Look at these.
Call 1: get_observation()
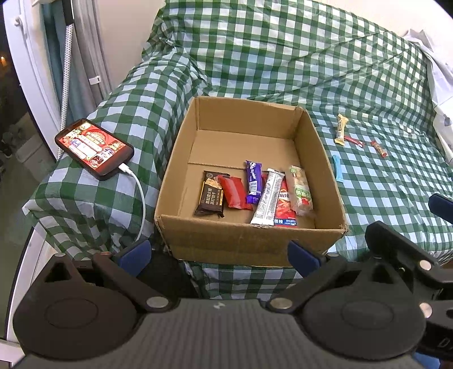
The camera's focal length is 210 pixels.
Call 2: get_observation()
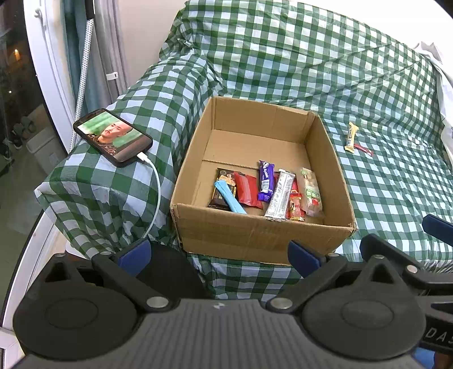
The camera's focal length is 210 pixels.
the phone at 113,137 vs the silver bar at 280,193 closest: phone
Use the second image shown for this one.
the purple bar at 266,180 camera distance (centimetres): 42.3
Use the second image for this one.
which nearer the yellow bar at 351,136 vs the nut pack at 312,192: nut pack
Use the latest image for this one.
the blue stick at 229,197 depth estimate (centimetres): 38.6
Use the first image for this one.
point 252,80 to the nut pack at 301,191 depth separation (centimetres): 31.3
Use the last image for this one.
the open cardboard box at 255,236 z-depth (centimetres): 30.4
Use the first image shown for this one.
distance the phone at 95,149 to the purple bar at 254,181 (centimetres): 29.9
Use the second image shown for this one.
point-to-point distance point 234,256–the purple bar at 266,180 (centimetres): 16.5
